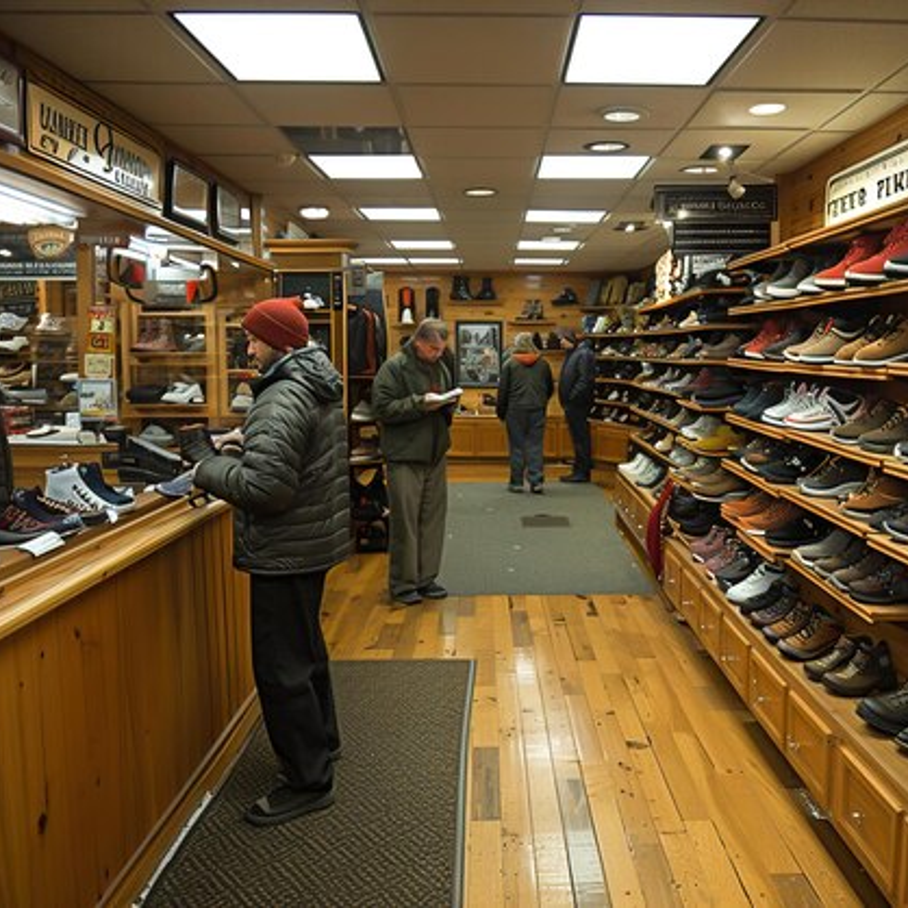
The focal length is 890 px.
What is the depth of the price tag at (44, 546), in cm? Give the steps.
Opposite edges: (17, 548), (65, 540)
Physical size ≈ 12.2 cm
Apparent size = sqrt((65 - 17)^2 + (548 - 540)^2) = 49 px
Distance from the camera = focal length * physical size / apparent size = 890 * 12.2 / 49 = 221.6 cm
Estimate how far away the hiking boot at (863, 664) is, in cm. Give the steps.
Opposite edges: (819, 682), (897, 682)
Physical size ≈ 26.2 cm
Apparent size = 897 - 819 = 78 px
Distance from the camera = focal length * physical size / apparent size = 890 * 26.2 / 78 = 298.9 cm
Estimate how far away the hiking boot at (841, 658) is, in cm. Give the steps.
Opposite edges: (808, 679), (865, 636)
Physical size ≈ 25.5 cm
Apparent size = sqrt((865 - 808)^2 + (679 - 636)^2) = 71 px
Distance from the camera = focal length * physical size / apparent size = 890 * 25.5 / 71 = 319.6 cm
